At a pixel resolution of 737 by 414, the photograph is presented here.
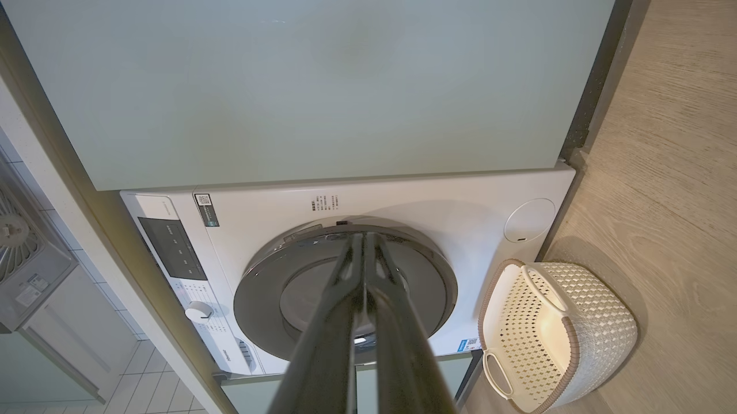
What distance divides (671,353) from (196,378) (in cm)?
95.2

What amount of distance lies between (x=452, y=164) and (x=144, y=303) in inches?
24.45

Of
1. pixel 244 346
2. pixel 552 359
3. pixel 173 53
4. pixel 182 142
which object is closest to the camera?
pixel 173 53

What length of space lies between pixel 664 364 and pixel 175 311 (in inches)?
35.54

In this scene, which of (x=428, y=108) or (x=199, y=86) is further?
(x=428, y=108)

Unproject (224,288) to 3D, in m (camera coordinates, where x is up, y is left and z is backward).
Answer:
(-0.169, 0.286, -0.566)

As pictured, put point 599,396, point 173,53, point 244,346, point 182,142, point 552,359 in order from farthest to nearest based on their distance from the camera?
1. point 244,346
2. point 552,359
3. point 599,396
4. point 182,142
5. point 173,53

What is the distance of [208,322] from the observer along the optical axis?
632mm

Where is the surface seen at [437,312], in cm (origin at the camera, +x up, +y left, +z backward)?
(-24.1, -16.1, -63.1)

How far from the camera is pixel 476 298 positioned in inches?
26.74

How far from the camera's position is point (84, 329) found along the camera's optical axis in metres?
1.06

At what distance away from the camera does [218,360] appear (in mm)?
726

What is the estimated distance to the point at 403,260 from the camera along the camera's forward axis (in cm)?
52.7

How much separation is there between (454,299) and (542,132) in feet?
1.22

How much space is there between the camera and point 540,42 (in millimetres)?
384

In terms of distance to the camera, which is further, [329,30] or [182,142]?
[182,142]

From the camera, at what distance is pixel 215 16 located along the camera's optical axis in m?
0.32

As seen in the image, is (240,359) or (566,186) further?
(240,359)

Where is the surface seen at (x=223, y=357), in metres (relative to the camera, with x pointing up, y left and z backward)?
(-0.395, 0.367, -0.717)

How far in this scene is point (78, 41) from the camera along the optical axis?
12.28 inches

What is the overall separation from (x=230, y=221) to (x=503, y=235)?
1.717 feet

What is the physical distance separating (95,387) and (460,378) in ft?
4.74

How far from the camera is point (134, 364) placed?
1270 mm
